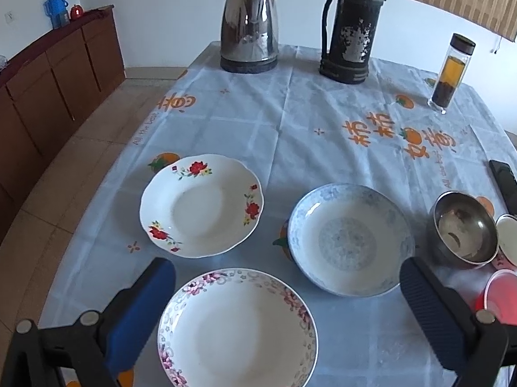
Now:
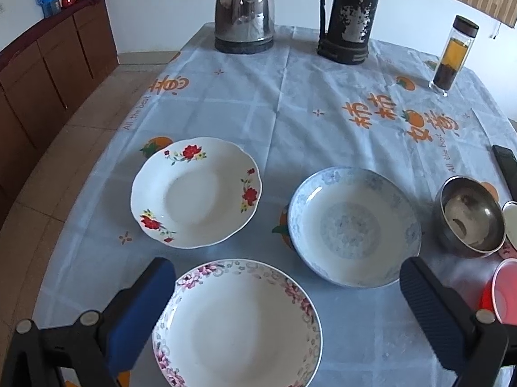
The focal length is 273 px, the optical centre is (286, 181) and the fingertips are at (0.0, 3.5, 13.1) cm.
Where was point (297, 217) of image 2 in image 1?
[297, 230]
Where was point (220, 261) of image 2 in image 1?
[223, 270]
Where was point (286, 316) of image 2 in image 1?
[285, 323]
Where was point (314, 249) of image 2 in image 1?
[312, 261]
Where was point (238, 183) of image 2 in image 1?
[242, 198]
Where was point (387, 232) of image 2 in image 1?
[382, 245]
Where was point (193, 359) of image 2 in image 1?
[196, 360]
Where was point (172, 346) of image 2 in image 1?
[176, 349]
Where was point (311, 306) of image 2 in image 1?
[308, 313]
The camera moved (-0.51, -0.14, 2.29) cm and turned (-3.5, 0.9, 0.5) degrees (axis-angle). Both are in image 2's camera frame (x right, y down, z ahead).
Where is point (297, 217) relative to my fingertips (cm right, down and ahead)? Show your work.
Match in image 1: (297, 230)
Lens distortion: small
Corrected for the turn = (297, 230) rotated by (3.5, -0.9, -0.5) degrees = (293, 213)
Parallax in x = 293 − 297 = -4 px, too small to triangulate
Depth by eye ≈ 33.9 cm
Right of the camera = (x − centre x) × depth ÷ focal length = (297 − 286) × 33.9 ÷ 273 = 1.4 cm
Down from the camera = (y − centre y) × depth ÷ focal length = (217 − 181) × 33.9 ÷ 273 = 4.5 cm
From the fingertips = (right, down, depth) − fingertips = (1.4, 4.5, 33.9) − (0.0, 3.5, 13.1) = (1.4, 1.0, 20.8) cm
Between the fingers? no
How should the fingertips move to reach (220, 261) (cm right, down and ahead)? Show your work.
Match in image 1: (223, 270)
Lens distortion: small
Corrected for the turn = (223, 270) rotated by (3.5, -0.9, -0.5) degrees = (220, 253)
Parallax in y = 253 − 261 = -8 px, too small to triangulate
Depth by eye ≈ 28.2 cm
Right of the camera ≈ -7.1 cm
Down from the camera ≈ 8.7 cm
From the fingertips = (right, down, depth) − fingertips = (-7.1, 8.7, 28.2) − (0.0, 3.5, 13.1) = (-7.1, 5.2, 15.1) cm
Between the fingers? no
